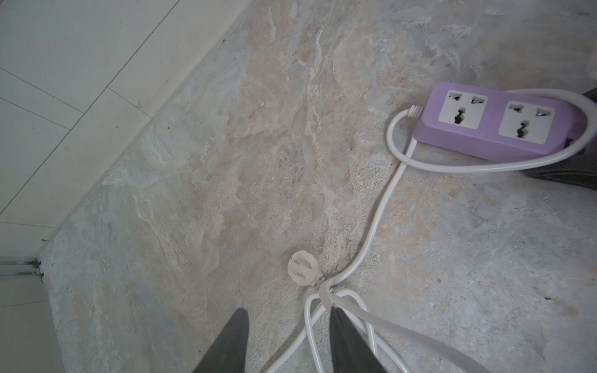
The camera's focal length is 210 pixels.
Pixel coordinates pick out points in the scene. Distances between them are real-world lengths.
The spot at pixel column 328, row 12 is how far from the spot at pixel column 292, row 145?
approx. 21.5 cm
From where this photo was taken, how far away is the spot at pixel column 533, row 181?
approx. 20.2 cm
What's the distance to the spot at pixel column 534, row 320 from the camera position?
approx. 18.0 cm
What depth does the camera see the spot at pixel column 292, row 145 at?
approx. 29.2 cm
How far is the spot at pixel column 328, row 12 from me, looking through this camera?
approx. 32.8 cm
